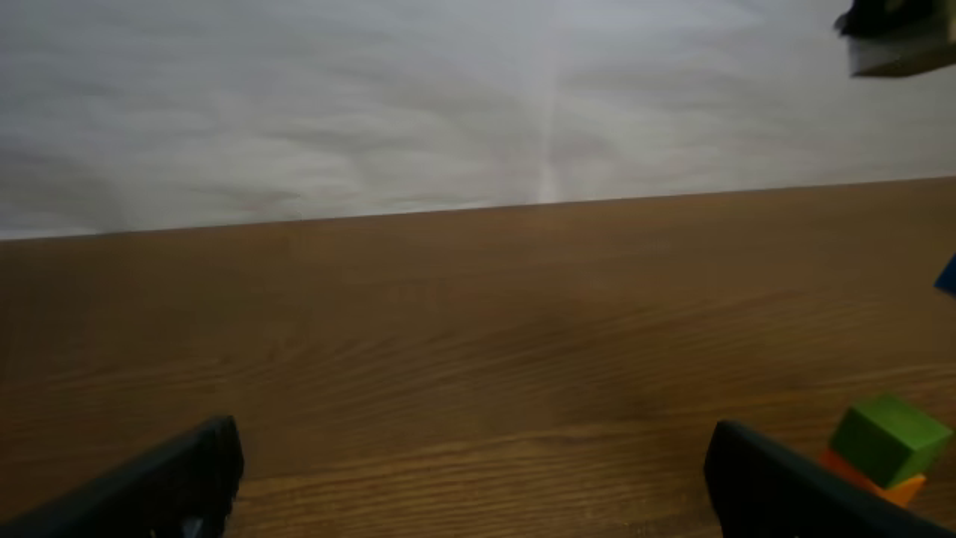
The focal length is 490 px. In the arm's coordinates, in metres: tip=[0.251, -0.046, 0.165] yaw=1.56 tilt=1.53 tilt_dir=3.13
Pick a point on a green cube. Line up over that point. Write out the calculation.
Green cube: pixel (891, 438)
Spot straight below the gripper: below the picture
Offset right in the picture ≈ 0.182 m
Offset up in the picture ≈ 0.085 m
Picture right, in the arm's axes = (cos(yaw), sin(yaw)) = (cos(1.56), sin(1.56)) = (0.011, 1.000)
Picture up, in the arm's axes = (-sin(yaw), cos(yaw)) = (-1.000, 0.011)
Move = offset right × picture right + offset up × picture up = 0.182 × (0.011, 1.000) + 0.085 × (-1.000, 0.011) = (-0.083, 0.183) m
New position = tip + move = (0.251, -0.046) + (-0.083, 0.183) = (0.168, 0.137) m
Length of the move = √((-0.083)² + 0.183²) = 0.201 m
Lined up before moving (within 0.02 m)? 0.201 ≥ 0.02, so no
